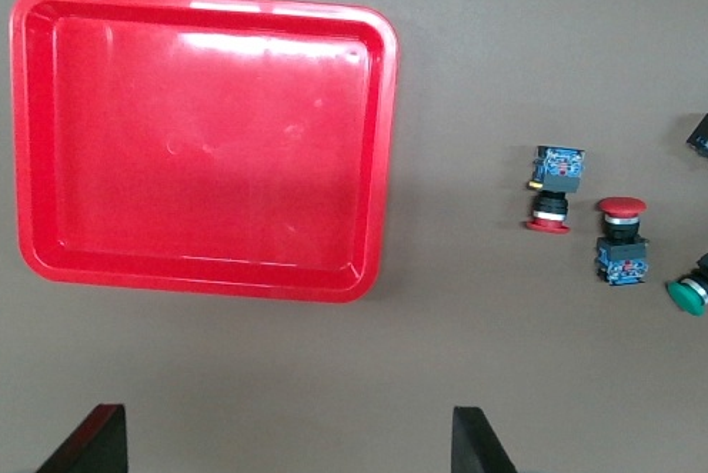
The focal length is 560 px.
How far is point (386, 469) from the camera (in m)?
0.60
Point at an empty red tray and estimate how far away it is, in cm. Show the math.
Pixel: (206, 275)
Edges: (13, 129), (388, 157)
Apparent span = sqrt((388 - 13)**2 + (157 - 129)**2) = 376 px
Real span ~ 32.7 cm
Distance = focal length * real span / apparent span = 560 * 32.7 / 376 = 48.7 cm
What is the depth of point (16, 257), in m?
0.55
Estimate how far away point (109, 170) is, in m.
0.52
